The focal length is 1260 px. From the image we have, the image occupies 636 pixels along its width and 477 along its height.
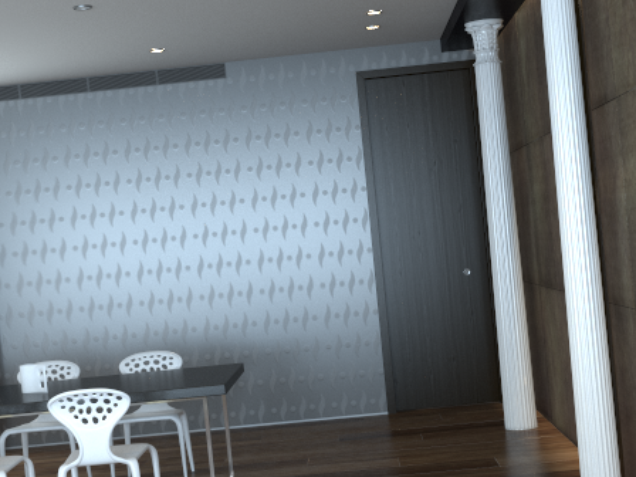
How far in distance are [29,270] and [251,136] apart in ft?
7.05

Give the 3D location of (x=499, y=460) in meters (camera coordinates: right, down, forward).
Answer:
(1.13, 1.38, 7.81)

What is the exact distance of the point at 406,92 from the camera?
10391 mm

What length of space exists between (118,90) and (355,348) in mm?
2878

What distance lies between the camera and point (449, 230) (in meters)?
10.4

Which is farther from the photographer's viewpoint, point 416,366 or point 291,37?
point 416,366

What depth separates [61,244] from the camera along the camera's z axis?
10.4 m

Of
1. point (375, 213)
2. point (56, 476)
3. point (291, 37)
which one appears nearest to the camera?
point (56, 476)

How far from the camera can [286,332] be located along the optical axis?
10.3 meters

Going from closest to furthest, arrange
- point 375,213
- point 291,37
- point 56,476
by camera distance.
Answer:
point 56,476 < point 291,37 < point 375,213

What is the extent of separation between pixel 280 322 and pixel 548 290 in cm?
258

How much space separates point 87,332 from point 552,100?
550cm

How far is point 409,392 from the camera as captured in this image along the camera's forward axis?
34.1 feet

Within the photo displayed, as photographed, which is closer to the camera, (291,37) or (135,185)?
(291,37)

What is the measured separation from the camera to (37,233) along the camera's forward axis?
34.1 feet

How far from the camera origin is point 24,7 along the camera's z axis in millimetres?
7396

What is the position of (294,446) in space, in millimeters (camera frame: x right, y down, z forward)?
(-171, 1514, 9107)

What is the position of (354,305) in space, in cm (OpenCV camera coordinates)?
(30, 55, 1032)

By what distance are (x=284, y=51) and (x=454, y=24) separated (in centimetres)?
168

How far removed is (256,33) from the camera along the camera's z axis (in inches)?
358

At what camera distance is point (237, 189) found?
33.9 ft

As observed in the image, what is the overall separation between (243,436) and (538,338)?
2421 mm

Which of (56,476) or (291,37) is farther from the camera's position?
(291,37)
